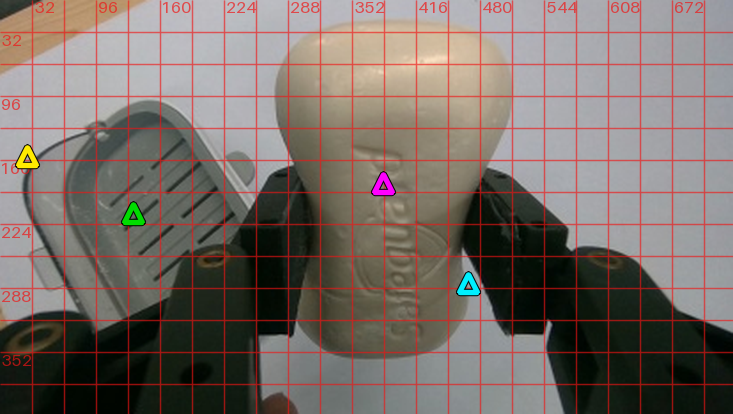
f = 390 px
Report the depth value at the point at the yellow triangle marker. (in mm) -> 231 mm
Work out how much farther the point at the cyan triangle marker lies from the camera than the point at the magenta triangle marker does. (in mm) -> 140 mm
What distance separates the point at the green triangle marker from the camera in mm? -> 196 mm
